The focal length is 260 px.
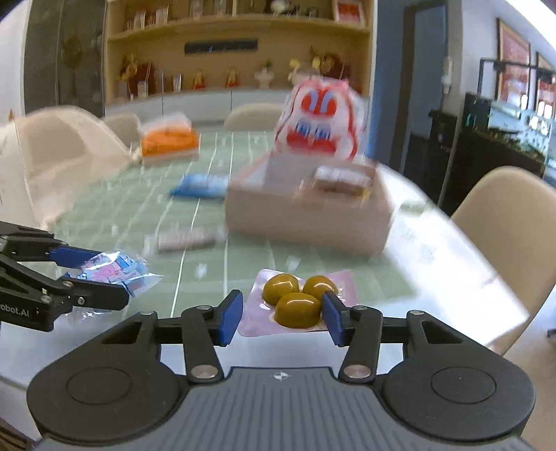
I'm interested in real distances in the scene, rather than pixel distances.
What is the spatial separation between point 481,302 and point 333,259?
19.2 cm

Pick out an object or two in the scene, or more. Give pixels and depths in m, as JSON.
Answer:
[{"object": "desk", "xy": [122, 208], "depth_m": 0.383}]

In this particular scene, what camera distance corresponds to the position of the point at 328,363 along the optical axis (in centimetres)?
18.2

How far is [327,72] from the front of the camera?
1465 millimetres

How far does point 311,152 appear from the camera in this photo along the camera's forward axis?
0.574m

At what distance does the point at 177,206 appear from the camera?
1.288 ft

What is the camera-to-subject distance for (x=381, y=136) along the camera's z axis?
2.886m

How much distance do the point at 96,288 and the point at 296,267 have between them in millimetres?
197

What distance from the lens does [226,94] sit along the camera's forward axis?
1.305 m

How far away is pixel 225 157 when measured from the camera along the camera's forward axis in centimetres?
64.2

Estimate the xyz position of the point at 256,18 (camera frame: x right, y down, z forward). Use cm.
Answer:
(-14.0, -123.7, 109.9)

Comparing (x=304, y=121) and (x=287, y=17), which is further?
(x=287, y=17)

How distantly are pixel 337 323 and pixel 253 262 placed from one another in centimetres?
19.6

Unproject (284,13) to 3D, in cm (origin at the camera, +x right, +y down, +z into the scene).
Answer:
(1.9, -137.6, 117.8)

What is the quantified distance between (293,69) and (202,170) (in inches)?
50.61

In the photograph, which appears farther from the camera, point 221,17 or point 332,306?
point 221,17

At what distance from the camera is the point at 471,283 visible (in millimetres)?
257
